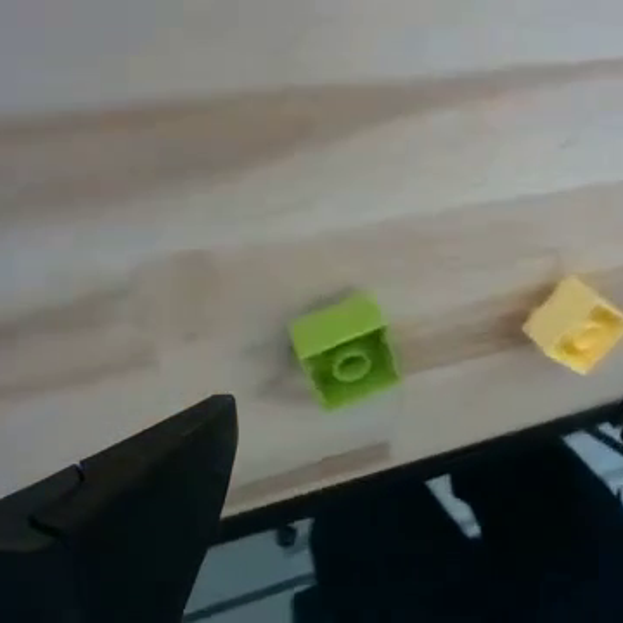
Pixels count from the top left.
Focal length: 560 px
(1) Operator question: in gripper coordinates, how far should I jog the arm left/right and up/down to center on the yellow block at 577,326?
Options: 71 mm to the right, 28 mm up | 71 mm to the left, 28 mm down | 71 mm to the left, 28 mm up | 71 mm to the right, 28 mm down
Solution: 71 mm to the right, 28 mm down
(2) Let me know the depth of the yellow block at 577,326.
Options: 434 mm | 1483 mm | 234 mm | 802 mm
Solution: 234 mm
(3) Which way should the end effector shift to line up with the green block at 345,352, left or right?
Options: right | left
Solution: left
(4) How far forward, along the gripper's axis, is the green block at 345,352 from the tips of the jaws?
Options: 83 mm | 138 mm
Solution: 83 mm
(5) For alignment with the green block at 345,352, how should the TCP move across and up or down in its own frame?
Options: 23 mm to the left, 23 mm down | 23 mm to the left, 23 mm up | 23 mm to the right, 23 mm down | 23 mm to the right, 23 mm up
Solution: 23 mm to the left, 23 mm down
